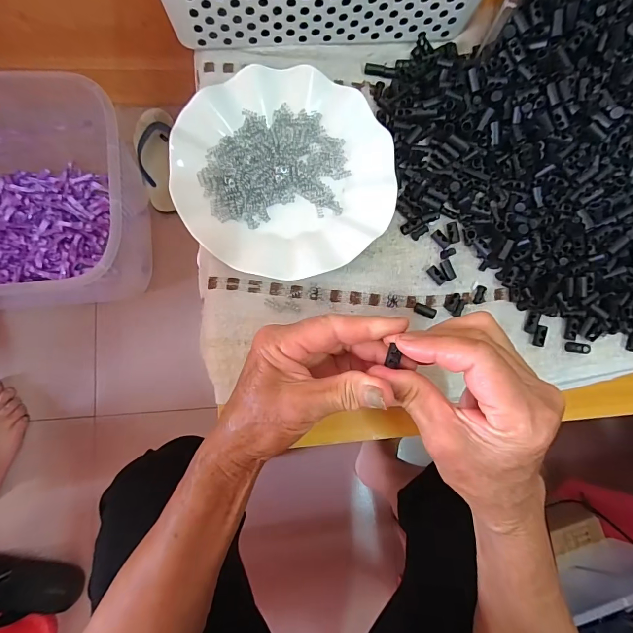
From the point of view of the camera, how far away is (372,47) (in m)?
0.353

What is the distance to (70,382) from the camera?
75.7 centimetres

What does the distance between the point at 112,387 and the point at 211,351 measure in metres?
0.588

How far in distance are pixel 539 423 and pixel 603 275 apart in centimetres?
20.6

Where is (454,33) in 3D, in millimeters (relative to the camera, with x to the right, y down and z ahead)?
(130, -267, 351)

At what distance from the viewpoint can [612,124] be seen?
0.302 meters

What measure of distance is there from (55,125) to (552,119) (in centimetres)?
94.4

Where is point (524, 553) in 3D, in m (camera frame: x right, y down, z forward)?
(0.127, 0.145, 0.228)

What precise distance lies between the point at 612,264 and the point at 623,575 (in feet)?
1.593

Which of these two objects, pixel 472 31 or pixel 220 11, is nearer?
pixel 220 11

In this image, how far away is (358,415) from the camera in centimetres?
30.1

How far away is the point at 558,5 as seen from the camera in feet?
0.929

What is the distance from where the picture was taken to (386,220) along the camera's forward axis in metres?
0.314

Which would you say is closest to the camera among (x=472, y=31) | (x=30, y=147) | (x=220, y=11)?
(x=220, y=11)

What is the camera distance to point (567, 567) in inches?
21.66

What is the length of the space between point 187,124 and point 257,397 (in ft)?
0.771

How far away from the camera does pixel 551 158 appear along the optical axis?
323 mm

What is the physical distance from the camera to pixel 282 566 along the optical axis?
739mm

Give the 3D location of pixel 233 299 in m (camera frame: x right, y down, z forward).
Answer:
(-0.070, -0.014, 0.314)

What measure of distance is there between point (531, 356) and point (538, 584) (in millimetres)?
171

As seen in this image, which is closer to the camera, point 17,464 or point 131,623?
point 131,623

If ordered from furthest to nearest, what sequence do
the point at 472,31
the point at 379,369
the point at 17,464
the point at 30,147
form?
the point at 30,147
the point at 17,464
the point at 472,31
the point at 379,369

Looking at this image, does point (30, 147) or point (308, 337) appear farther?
point (30, 147)
